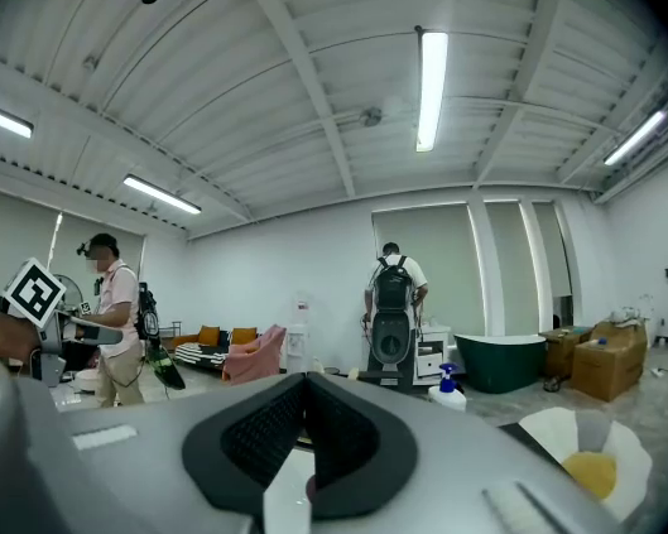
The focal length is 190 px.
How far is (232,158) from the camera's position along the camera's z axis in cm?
190.6

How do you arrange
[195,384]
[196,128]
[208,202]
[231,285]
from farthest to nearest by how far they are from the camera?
[231,285], [208,202], [195,384], [196,128]

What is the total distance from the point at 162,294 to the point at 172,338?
36.90 inches

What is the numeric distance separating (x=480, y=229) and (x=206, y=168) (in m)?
3.754

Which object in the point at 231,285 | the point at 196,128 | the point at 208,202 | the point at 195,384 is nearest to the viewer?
the point at 196,128

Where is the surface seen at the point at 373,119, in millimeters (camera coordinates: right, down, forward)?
(339, -1169, 1326)

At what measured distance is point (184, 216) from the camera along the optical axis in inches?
116.37

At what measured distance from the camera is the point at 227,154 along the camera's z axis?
6.049 ft

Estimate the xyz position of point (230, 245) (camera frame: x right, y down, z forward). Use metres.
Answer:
(-1.978, -0.439, 3.334)

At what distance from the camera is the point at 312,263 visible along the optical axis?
290.5 cm

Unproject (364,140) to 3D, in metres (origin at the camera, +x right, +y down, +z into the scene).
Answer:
(0.366, -1.401, 1.944)

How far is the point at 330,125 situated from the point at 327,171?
864 mm

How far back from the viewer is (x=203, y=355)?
2259 mm

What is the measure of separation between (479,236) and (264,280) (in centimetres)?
338.2

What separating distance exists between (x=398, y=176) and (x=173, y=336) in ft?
16.398

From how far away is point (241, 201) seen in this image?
2829 mm

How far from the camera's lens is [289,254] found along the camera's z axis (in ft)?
9.899

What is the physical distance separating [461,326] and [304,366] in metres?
2.205

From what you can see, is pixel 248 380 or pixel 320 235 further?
pixel 320 235

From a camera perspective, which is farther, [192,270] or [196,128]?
[192,270]

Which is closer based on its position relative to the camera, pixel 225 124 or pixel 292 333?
pixel 225 124

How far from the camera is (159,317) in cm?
276.1

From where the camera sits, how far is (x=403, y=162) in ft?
7.570
